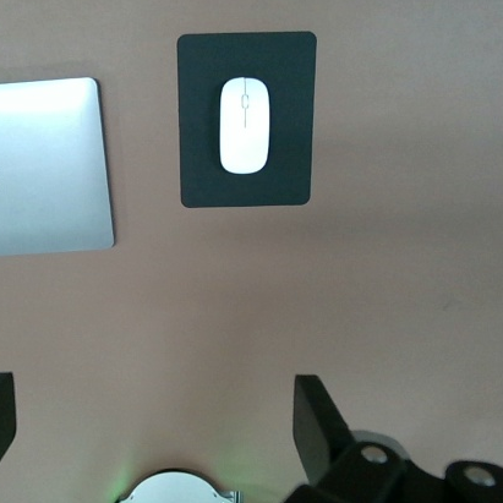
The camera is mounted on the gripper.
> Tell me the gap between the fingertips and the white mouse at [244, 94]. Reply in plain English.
Right now, the white mouse at [244, 94] is 17.5 in from the gripper tips.
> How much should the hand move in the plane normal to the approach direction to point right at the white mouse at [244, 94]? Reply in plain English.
In the tool frame, pointing the fingers straight at the white mouse at [244, 94] calls for a shift of 3.1 in right and 6.8 in up.
